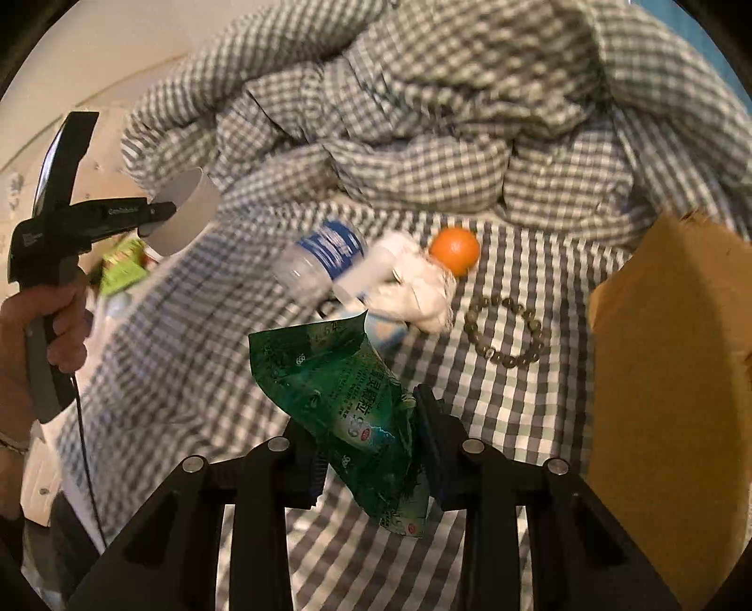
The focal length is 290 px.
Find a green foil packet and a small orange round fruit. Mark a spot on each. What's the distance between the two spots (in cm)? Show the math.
Green foil packet: pixel (377, 434), depth ≈ 8.9 cm
Small orange round fruit: pixel (455, 246), depth ≈ 27.1 cm
Difference in the image plane ≈ 13.0 cm
Depth difference = 27.1 − 8.9 = 18.2 cm
Total distance = √(difference in the image plane² + depth difference²) = √(13.0² + 18.2²) = 22.4 cm
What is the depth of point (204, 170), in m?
0.40
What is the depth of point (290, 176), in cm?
39.3
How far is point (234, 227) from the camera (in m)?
0.42
